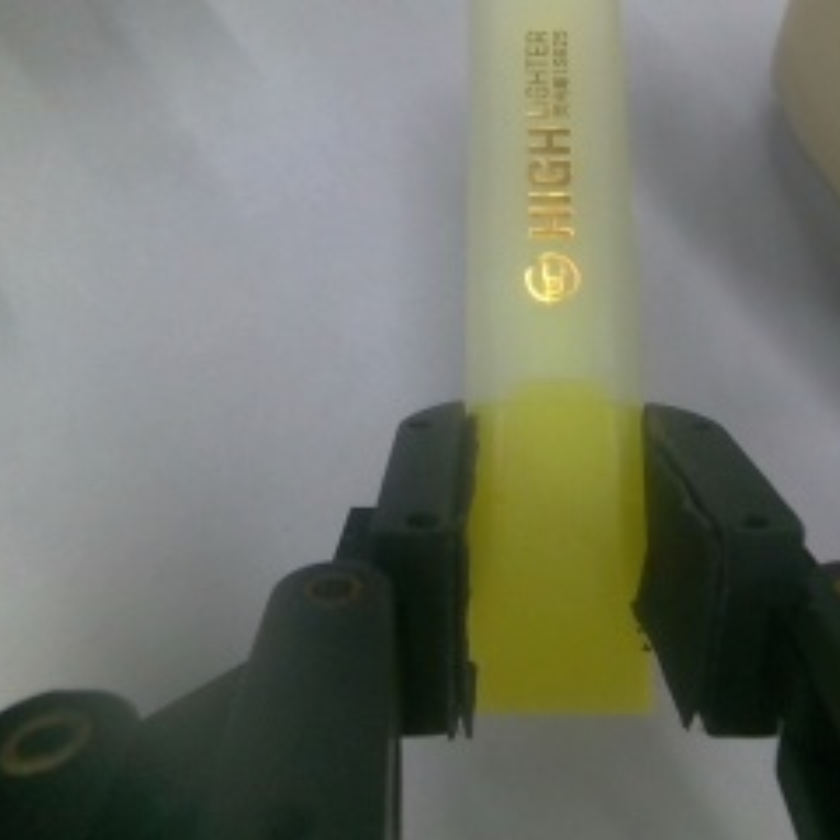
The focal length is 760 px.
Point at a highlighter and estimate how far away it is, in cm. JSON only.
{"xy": [554, 530], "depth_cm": 8.2}
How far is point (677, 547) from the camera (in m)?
0.077
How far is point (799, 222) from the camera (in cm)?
15.7
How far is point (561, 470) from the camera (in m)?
0.083
